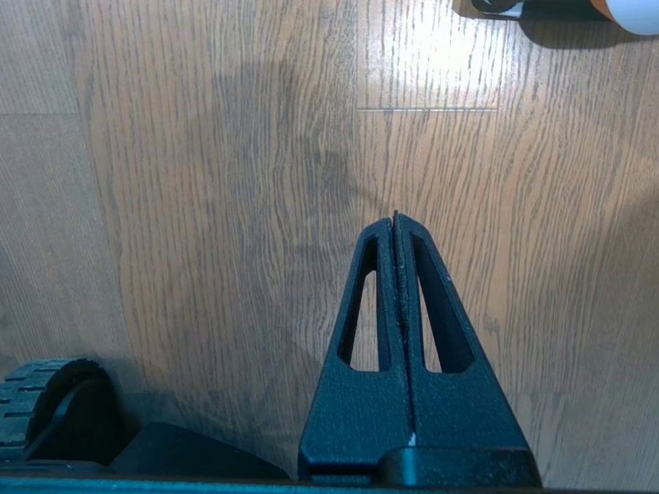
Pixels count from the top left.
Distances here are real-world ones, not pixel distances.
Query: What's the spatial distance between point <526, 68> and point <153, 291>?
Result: 42.4cm.
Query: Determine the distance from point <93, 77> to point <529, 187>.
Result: 41.3cm.
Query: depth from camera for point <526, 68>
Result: 37.8cm.
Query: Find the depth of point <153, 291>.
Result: 47.3cm.
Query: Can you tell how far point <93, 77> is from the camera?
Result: 40.0cm.
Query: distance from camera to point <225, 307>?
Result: 47.3cm.
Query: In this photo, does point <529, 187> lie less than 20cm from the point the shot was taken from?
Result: No.
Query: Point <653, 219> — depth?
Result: 42.1cm.
